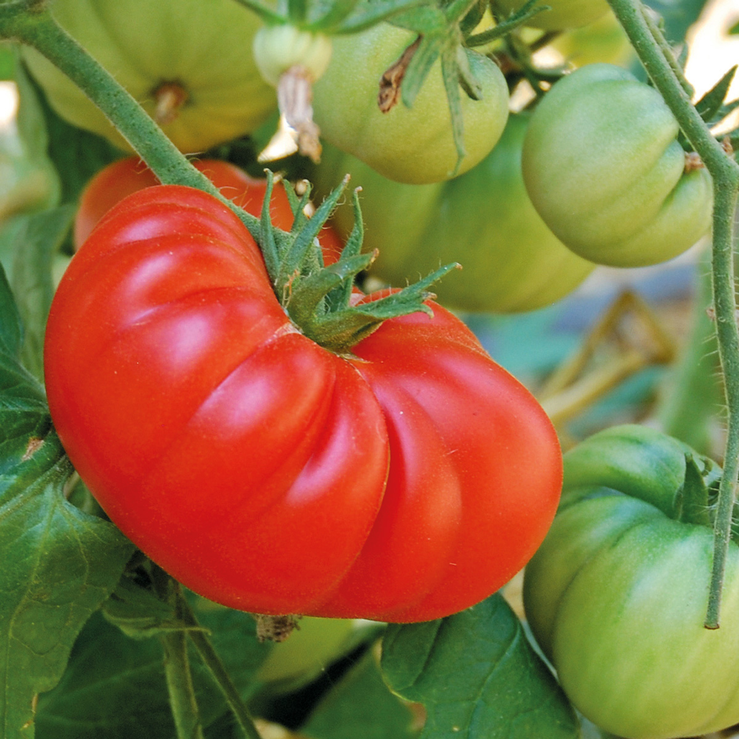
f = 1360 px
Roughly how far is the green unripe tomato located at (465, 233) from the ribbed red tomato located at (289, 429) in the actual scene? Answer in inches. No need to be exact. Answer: 5 in
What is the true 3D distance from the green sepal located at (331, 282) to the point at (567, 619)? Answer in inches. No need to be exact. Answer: 4 in
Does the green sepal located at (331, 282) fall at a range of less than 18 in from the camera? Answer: Yes
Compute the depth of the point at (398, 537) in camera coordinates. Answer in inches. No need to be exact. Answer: 10 in
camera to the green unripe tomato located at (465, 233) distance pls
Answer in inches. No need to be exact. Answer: 14 in
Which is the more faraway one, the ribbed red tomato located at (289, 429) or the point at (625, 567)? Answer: The point at (625, 567)
